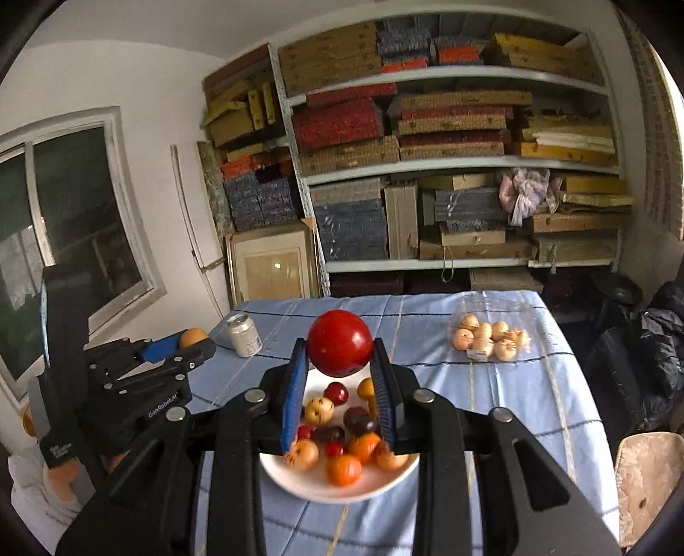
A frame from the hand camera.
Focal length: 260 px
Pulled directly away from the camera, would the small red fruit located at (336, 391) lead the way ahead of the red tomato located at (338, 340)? yes
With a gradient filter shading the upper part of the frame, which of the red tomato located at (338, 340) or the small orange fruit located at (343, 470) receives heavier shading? the red tomato
